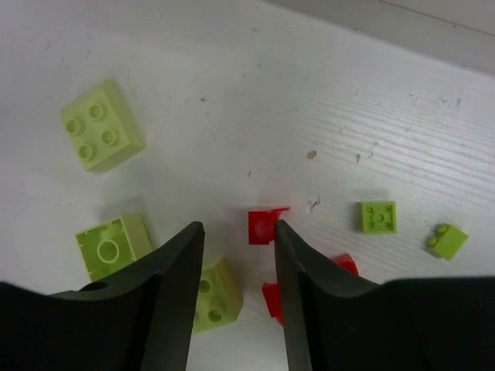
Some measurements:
Question: If a hook dragged the light green lego located at (102,131) horizontally until it reached the nearer side edge of the picture, would it move right or left?
a. right
b. left
Answer: b

Question: Suppose each object is pasted where the other one was. Is the red lego located at (261,218) now to the left or right of the light green lego located at (102,131)?
a. right
b. left
Answer: b

